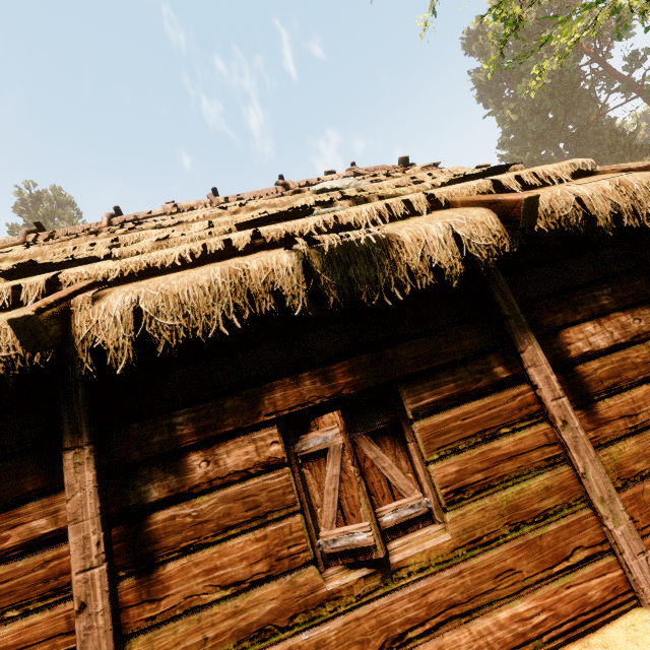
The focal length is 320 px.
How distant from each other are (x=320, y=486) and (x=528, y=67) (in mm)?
75877

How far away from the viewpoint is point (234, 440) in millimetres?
2730

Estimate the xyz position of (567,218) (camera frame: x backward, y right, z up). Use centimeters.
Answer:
(-327, 244, 107)

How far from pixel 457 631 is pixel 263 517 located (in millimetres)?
1677

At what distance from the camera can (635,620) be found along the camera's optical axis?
8.13 feet

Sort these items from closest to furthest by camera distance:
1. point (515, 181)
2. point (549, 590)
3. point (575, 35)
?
1. point (549, 590)
2. point (515, 181)
3. point (575, 35)

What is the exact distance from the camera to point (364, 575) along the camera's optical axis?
8.19 ft

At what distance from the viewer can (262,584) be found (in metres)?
2.45

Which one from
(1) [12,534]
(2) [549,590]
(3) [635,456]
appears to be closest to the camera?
(1) [12,534]

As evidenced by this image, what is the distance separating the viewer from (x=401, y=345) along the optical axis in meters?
3.08

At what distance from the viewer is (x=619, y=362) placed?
3.23m

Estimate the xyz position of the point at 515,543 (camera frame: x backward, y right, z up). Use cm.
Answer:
(-265, 155, -179)

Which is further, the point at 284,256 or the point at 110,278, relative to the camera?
the point at 110,278

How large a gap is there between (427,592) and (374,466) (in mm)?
951

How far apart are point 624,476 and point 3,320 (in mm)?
5364

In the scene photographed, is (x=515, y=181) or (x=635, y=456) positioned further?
(x=515, y=181)

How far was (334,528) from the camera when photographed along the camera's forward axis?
262cm

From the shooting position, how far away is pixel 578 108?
57.8 metres

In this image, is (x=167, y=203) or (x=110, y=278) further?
(x=167, y=203)

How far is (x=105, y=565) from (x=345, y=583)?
1757 millimetres

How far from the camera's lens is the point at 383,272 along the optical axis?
2900 millimetres

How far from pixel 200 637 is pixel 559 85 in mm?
77467

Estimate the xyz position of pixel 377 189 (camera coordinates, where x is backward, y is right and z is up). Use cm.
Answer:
(-534, 86, 223)
